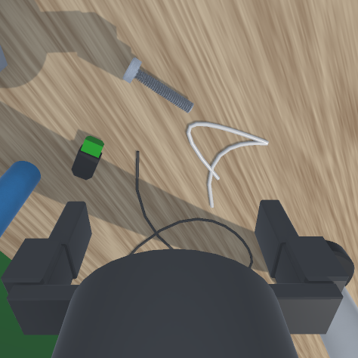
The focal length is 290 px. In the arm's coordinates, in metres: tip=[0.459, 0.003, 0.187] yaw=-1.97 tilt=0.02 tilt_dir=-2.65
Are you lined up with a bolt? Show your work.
Bolt: pixel (156, 85)
Spot straight below the gripper: (169, 120)
Offset right in the image ≈ -0.010 m
Offset up in the image ≈ 0.035 m
Image right, in the arm's axes = (cos(yaw), sin(yaw)) = (cos(-1.97), sin(-1.97)) = (-0.389, -0.921)
Image up, in the arm's axes = (-sin(yaw), cos(yaw)) = (0.921, -0.389)
Move = offset right * image right + offset up * image up = -0.010 * (-0.389, -0.921) + 0.035 * (0.921, -0.389) = (0.036, -0.004) m
Goal = tip + move = (0.459, 0.003) + (0.036, -0.004) = (0.495, -0.001) m
Length of the move = sqrt(0.036^2 + (-0.004)^2) = 0.036 m
Lined up (within 0.02 m)? 0.036 >= 0.02, so no
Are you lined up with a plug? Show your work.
Plug: pixel (88, 158)
Spot straight below the gripper: (169, 120)
Offset right in the image ≈ -0.074 m
Offset up in the image ≈ -0.027 m
Image right, in the arm's axes = (cos(yaw), sin(yaw)) = (cos(-1.97), sin(-1.97)) = (-0.389, -0.921)
Image up, in the arm's axes = (-sin(yaw), cos(yaw)) = (0.921, -0.389)
Move = offset right * image right + offset up * image up = -0.074 * (-0.389, -0.921) + (-0.027) * (0.921, -0.389) = (0.004, 0.079) m
Goal = tip + move = (0.459, 0.003) + (0.004, 0.079) = (0.463, 0.082) m
Length of the move = sqrt(0.004^2 + 0.079^2) = 0.079 m
Lined up (within 0.02 m)? 0.079 >= 0.02, so no
